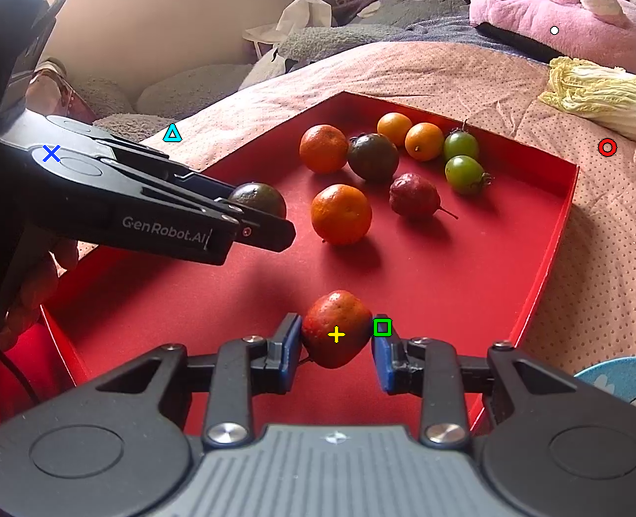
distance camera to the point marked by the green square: 123 mm
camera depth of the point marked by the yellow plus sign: 133 mm
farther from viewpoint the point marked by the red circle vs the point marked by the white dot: the point marked by the white dot
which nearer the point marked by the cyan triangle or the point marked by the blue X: the point marked by the blue X
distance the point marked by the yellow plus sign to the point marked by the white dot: 522 mm
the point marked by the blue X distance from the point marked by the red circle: 419 mm
